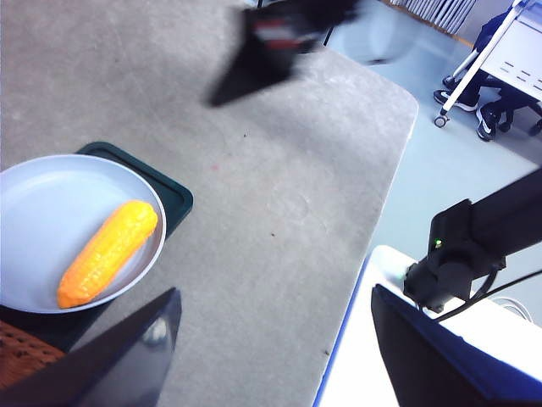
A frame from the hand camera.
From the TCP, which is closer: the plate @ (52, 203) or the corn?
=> corn
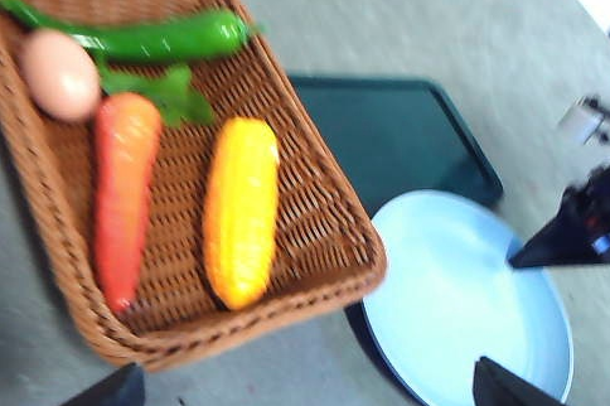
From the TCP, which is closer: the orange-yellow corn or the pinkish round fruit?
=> orange-yellow corn
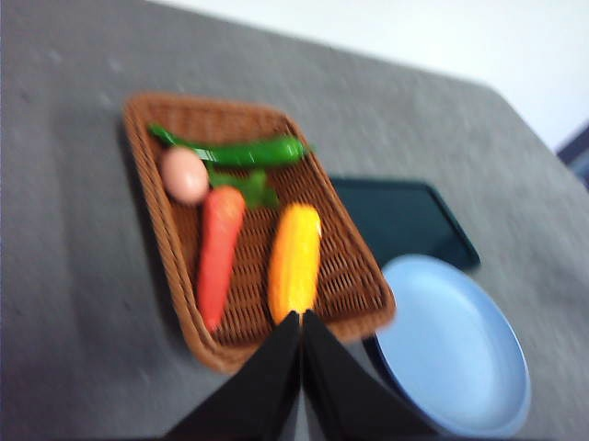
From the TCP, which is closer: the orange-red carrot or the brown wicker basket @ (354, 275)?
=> orange-red carrot
